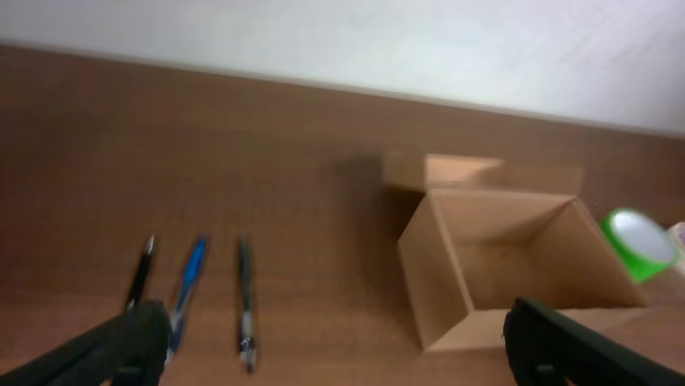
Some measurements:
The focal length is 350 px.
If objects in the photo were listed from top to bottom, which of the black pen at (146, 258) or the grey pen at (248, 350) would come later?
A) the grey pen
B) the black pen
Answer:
A) the grey pen
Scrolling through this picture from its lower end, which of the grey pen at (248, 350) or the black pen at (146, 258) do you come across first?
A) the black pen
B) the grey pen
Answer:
B) the grey pen
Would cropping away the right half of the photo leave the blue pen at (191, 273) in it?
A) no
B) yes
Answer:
B) yes
